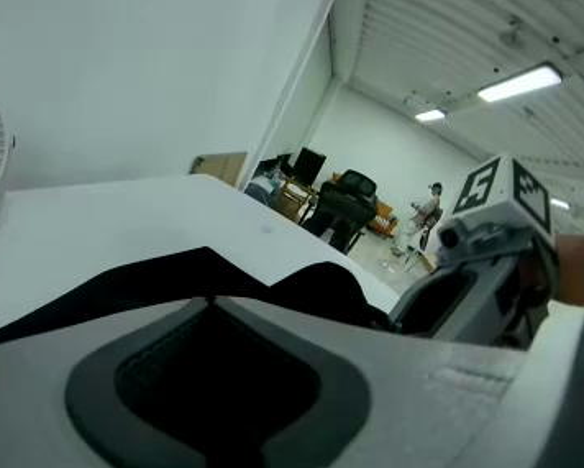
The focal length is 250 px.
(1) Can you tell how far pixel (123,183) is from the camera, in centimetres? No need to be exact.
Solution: 40 cm
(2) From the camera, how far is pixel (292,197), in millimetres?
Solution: 2618 mm
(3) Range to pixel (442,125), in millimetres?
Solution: 4430 mm
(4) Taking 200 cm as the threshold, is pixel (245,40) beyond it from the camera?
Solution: nope
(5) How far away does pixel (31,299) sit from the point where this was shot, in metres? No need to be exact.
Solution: 0.15 m
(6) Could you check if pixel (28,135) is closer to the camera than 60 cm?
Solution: yep
